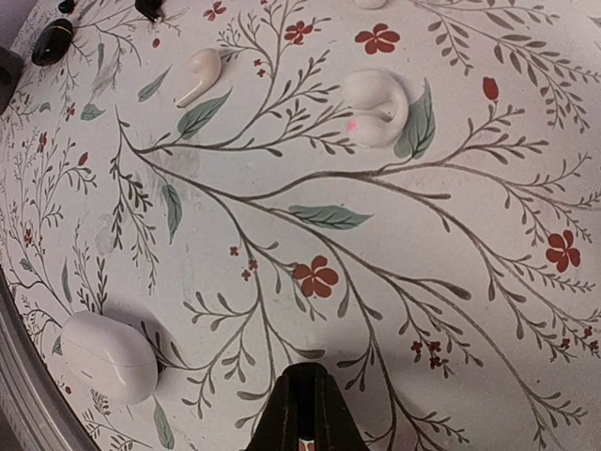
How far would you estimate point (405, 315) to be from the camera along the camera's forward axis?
0.324ft

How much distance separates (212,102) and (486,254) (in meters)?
0.126

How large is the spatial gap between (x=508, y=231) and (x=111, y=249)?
0.582 feet

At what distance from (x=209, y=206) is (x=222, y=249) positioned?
0.062 ft

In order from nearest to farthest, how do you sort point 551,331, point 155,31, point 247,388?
point 551,331
point 247,388
point 155,31

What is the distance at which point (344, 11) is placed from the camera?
11.7 cm

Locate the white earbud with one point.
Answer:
(203, 74)

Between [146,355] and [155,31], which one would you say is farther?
[155,31]

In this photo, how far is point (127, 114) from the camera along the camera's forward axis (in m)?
0.155

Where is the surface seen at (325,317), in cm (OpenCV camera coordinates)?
(0.8, 3.2, 10.8)

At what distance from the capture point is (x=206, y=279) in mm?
125

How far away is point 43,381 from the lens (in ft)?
0.598

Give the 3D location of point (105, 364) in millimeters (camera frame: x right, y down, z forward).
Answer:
(-86, 61, 113)

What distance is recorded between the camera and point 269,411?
2.82 inches

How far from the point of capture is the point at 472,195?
3.74 inches

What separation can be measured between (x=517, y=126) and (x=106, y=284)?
7.84 inches

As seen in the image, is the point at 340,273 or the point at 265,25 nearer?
the point at 340,273

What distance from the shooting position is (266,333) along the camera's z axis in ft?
0.375
